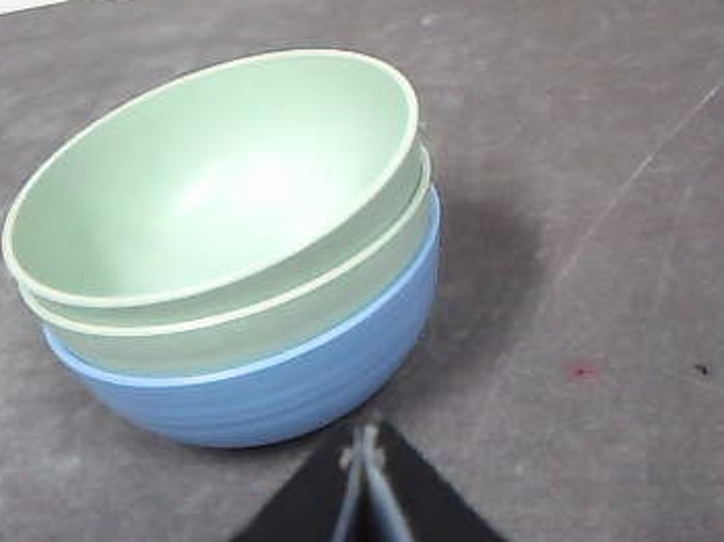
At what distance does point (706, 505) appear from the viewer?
0.250 m

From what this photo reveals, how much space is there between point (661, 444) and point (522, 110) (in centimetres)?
22.5

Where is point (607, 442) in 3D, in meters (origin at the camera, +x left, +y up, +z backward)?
(-0.073, -0.051, -0.276)

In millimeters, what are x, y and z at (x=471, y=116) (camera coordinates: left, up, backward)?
(-54, 77, -461)

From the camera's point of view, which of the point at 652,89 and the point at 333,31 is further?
the point at 333,31

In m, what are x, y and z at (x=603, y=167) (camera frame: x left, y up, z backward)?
(-0.103, 0.044, -0.395)

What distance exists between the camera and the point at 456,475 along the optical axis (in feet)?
0.917

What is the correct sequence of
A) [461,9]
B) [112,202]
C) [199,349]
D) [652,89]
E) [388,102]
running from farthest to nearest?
[461,9] → [652,89] → [112,202] → [388,102] → [199,349]

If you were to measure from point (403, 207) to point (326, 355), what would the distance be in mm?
48

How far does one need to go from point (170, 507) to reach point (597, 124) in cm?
25.6

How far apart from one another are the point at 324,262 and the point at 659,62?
27.9 cm

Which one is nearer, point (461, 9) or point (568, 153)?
point (568, 153)

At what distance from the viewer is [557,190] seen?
38.9cm

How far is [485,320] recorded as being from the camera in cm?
33.3

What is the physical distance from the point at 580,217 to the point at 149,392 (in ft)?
0.623

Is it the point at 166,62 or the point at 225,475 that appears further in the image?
the point at 166,62

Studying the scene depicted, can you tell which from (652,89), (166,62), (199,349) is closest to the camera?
(199,349)

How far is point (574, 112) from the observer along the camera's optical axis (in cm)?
44.0

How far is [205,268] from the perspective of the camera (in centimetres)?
35.5

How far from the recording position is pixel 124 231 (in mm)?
342

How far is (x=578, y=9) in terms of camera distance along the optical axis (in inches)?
21.18

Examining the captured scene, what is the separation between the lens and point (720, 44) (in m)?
0.459

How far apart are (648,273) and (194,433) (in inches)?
6.64
